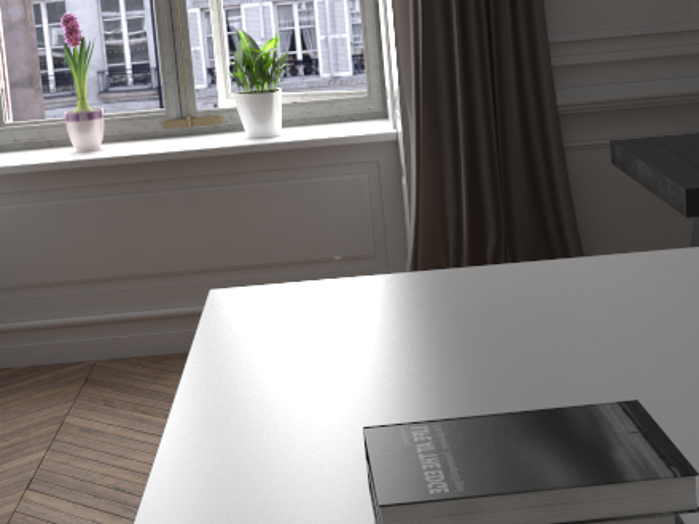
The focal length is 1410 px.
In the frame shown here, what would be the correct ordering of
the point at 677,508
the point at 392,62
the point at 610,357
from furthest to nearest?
the point at 392,62 > the point at 610,357 > the point at 677,508

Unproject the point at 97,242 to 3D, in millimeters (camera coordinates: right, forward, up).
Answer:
(-842, 4714, 66)

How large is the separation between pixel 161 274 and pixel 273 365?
113 inches

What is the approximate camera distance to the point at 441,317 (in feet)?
6.83

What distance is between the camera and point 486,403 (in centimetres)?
169

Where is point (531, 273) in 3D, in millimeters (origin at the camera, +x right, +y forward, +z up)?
(294, 2301, -16)

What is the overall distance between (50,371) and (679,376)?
3.29 meters

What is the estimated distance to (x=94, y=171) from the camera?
15.3 ft

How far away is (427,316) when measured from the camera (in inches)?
82.6

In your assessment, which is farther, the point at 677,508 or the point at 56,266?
the point at 56,266

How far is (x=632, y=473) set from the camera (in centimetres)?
117

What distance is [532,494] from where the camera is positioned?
1.16 metres

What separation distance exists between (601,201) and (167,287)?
1467 millimetres

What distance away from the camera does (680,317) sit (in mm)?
1977

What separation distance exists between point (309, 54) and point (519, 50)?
12.2 feet

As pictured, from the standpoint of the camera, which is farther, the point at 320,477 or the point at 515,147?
the point at 515,147

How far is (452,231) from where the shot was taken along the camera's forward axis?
419 centimetres

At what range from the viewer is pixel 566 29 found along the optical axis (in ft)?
13.9

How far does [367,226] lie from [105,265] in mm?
885

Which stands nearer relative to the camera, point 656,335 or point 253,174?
point 656,335

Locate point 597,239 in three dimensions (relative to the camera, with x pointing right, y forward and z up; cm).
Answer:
(77, 438, 7)

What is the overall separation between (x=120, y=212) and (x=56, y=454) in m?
1.05

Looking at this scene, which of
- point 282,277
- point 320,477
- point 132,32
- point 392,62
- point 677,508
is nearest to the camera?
point 677,508
